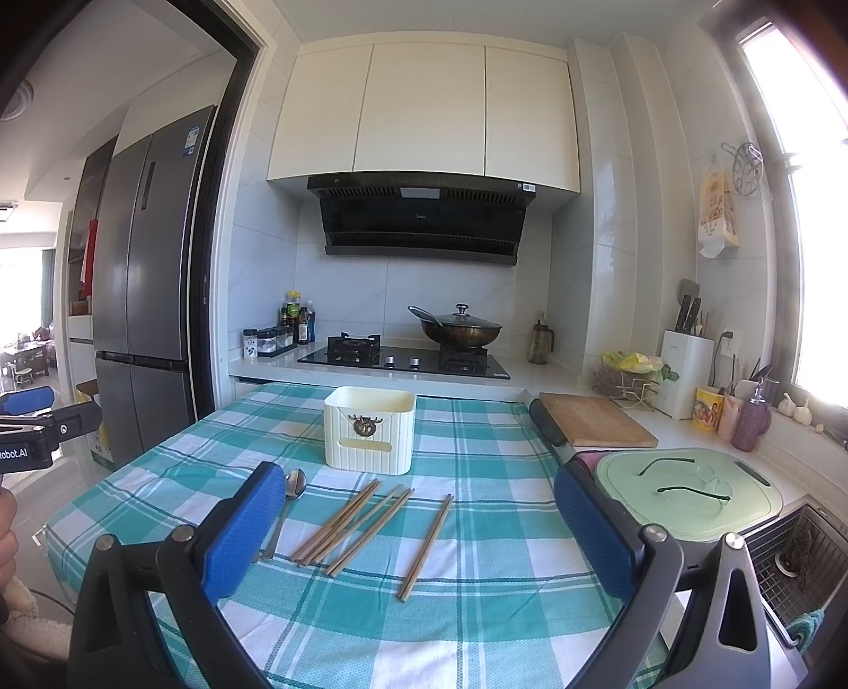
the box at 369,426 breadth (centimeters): 15.7
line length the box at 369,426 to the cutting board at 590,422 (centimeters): 47.7
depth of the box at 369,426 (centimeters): 54.2
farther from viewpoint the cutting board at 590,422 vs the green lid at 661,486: cutting board
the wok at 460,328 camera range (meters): 1.122
